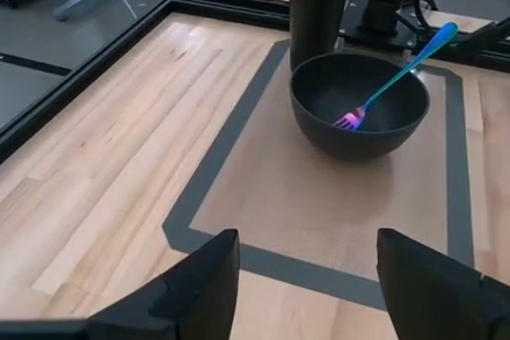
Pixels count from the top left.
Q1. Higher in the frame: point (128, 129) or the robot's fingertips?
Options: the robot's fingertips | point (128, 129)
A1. point (128, 129)

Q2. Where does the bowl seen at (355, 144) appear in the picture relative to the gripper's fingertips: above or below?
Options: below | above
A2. above

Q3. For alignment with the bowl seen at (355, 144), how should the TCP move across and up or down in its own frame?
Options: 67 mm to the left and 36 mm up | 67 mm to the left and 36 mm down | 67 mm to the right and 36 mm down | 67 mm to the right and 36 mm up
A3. 67 mm to the right and 36 mm down

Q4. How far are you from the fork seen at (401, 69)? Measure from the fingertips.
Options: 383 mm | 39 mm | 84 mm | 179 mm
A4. 383 mm

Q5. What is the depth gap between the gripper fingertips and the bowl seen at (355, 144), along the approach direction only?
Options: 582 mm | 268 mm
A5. 268 mm

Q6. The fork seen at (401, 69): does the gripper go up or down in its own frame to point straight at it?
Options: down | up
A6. up

